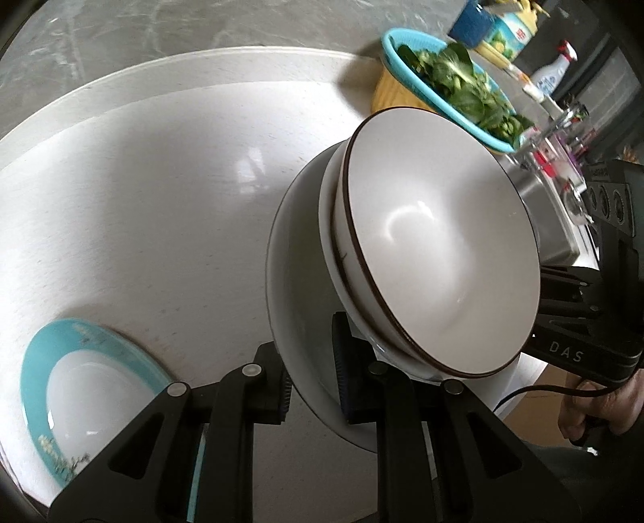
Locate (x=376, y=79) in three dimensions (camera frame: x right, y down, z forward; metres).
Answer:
(0.140, -0.376, 0.398)

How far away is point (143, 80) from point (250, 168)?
0.27 meters

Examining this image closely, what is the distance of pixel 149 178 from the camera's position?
9.38 inches

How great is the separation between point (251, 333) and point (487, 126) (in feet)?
1.37

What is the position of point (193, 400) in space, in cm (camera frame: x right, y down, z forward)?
(-3.9, 4.7, 6.5)

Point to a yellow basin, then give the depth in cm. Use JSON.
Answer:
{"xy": [392, 92], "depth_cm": 30.9}

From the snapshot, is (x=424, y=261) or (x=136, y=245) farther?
(x=136, y=245)

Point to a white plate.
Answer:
(294, 250)

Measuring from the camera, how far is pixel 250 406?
6.4 cm

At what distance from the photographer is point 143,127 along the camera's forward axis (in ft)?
0.86

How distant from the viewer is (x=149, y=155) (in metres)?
0.25

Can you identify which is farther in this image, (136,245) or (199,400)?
(136,245)

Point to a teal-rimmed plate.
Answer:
(93, 386)

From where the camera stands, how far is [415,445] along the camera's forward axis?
4.4cm

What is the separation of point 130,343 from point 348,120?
0.43 meters

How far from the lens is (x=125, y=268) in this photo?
199 millimetres

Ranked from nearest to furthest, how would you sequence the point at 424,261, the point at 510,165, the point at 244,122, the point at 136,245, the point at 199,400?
the point at 199,400 < the point at 424,261 < the point at 136,245 < the point at 244,122 < the point at 510,165

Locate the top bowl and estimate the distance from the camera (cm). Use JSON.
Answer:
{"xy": [439, 241], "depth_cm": 14.8}

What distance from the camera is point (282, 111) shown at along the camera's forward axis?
327 mm

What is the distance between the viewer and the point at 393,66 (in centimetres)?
25.3

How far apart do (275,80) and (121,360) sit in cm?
47.5
